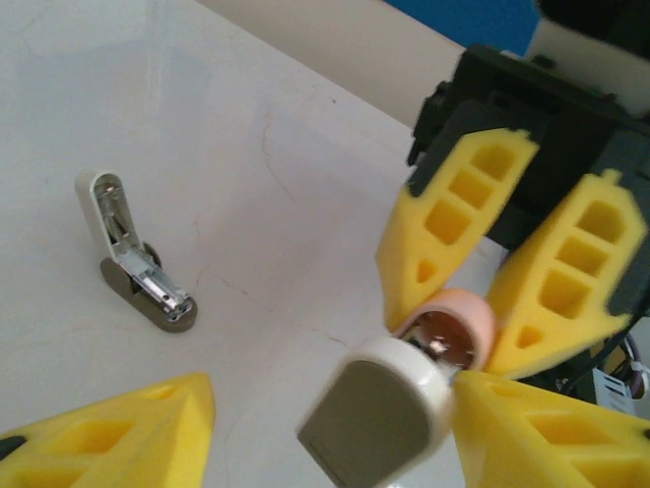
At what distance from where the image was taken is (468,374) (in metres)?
0.086

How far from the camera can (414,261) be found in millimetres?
108

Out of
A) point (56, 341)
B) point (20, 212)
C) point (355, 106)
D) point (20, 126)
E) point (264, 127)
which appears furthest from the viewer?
point (355, 106)

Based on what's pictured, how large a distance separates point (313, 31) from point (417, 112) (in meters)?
0.223

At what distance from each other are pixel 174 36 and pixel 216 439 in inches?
21.10

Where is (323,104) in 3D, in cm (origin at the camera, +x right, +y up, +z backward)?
(-0.3, 19.9, -57.1)

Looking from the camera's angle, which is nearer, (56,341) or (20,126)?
(56,341)

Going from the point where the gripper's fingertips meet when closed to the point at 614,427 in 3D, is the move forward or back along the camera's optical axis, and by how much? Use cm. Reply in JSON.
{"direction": "back", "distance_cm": 3.0}

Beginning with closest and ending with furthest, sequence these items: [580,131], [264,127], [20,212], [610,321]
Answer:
[610,321], [580,131], [20,212], [264,127]

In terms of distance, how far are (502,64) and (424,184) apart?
0.171ft

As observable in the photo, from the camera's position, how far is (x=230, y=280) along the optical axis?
29.7 cm

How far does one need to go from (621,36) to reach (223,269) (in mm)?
260

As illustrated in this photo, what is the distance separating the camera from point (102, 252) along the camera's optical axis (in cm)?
24.3

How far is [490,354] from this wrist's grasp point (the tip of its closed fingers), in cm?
4.1

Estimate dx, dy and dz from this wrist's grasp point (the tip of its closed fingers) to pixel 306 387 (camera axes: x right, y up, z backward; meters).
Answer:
(-0.014, -0.059, -0.166)

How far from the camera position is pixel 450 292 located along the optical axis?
106 mm

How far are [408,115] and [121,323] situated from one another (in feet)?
1.876

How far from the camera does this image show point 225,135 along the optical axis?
425 millimetres

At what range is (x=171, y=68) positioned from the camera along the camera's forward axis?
482 mm

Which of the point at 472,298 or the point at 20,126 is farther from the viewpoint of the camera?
the point at 20,126

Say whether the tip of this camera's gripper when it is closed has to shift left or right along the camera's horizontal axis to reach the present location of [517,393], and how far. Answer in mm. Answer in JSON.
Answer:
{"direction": "right", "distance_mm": 36}

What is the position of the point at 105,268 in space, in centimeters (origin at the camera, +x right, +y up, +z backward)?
(-13.8, -1.6, -24.8)

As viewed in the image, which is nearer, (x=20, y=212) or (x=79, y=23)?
(x=20, y=212)

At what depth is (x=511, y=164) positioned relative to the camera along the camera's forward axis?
4.51 inches

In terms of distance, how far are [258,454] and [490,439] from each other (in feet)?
0.599

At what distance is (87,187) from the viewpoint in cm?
22.0

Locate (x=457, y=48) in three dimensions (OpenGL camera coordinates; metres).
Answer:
(0.198, 0.292, -0.595)
